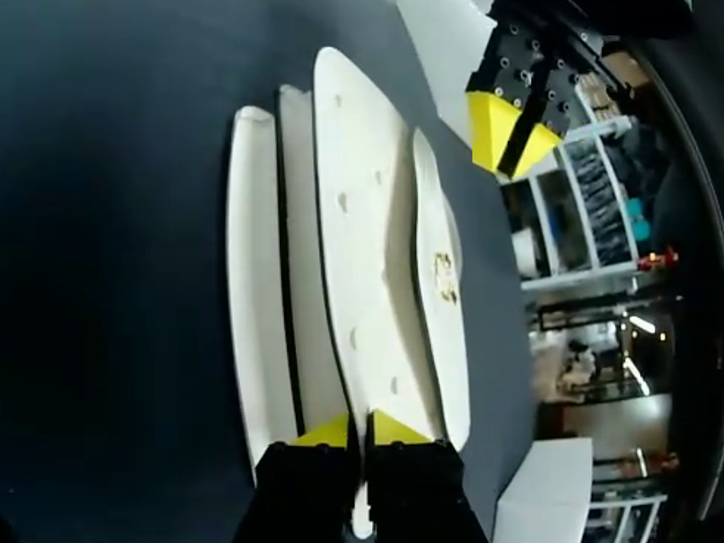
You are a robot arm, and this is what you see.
Of the spot at (373, 161) and the spot at (470, 209), the one farther from the camera is the spot at (470, 209).
The distance between the lens and the spot at (502, 403) is 38.7 centimeters.
Taking the spot at (119, 278) as the reference, the spot at (478, 146) is farther away by 5.4 centimeters.
